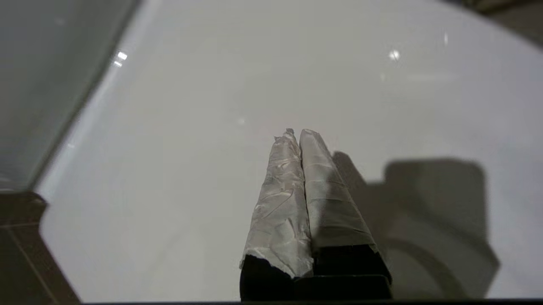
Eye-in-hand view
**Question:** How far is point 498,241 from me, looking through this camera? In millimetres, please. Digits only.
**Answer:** 175

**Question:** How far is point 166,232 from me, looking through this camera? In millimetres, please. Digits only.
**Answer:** 265

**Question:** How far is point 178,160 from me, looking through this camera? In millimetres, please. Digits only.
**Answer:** 269

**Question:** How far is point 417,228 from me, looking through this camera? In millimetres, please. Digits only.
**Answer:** 192

